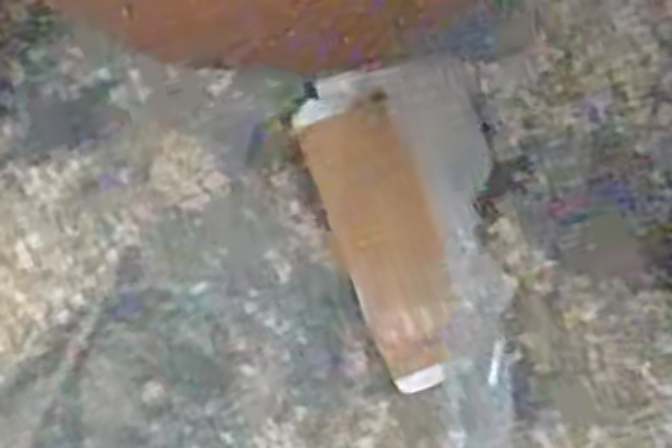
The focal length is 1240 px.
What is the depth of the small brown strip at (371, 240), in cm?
47.9
